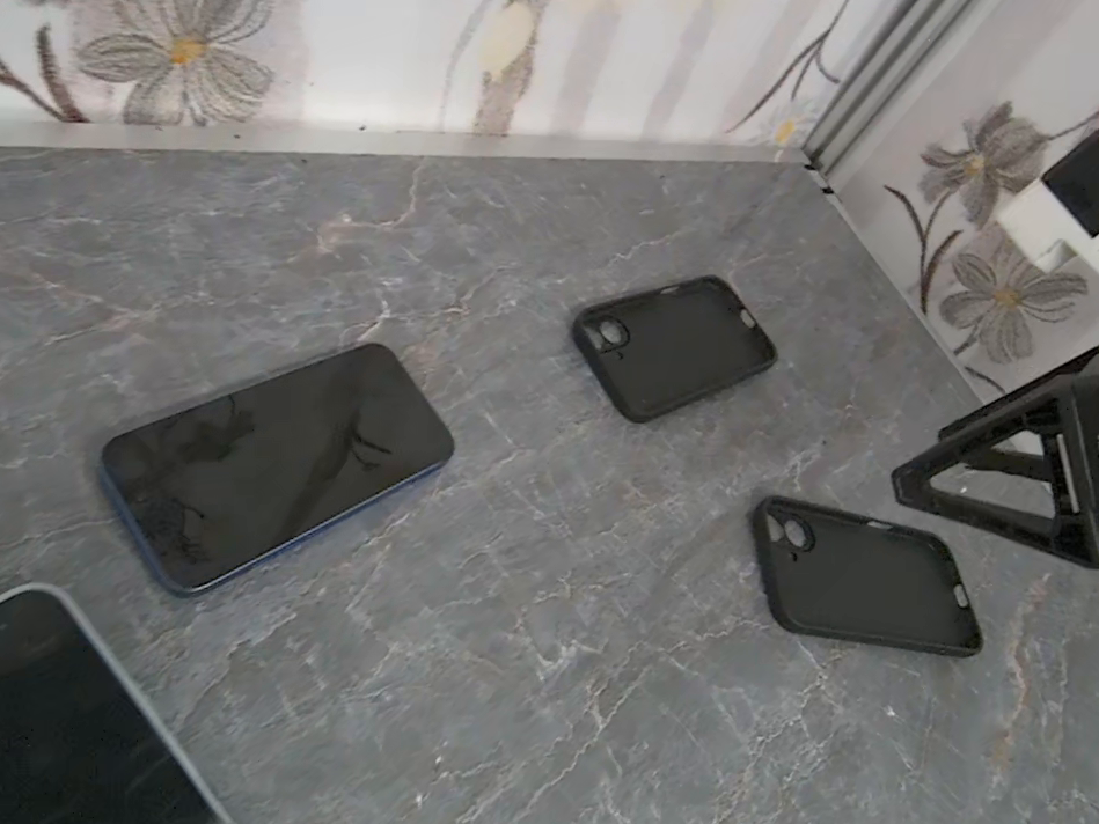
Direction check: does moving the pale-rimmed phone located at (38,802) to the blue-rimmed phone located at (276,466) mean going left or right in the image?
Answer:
right
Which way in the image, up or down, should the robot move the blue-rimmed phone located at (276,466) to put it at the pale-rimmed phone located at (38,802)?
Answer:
down
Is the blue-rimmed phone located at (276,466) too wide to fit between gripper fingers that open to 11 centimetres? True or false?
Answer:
false
